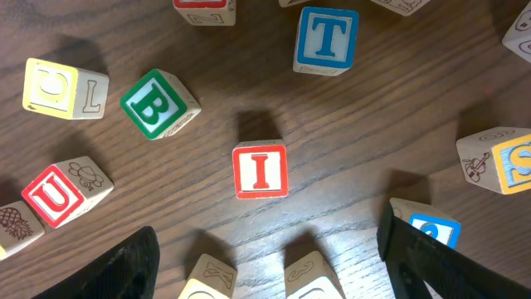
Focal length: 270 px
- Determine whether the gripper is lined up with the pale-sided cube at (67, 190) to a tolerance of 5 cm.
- No.
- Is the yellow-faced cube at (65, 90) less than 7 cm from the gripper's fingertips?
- No.
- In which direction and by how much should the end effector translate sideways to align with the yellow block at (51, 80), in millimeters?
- Left 119 mm.
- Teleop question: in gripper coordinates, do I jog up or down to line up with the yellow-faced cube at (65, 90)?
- Up.
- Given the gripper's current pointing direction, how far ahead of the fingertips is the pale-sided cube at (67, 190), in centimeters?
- About 6.2 cm.
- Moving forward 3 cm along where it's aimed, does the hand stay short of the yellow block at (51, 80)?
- Yes.
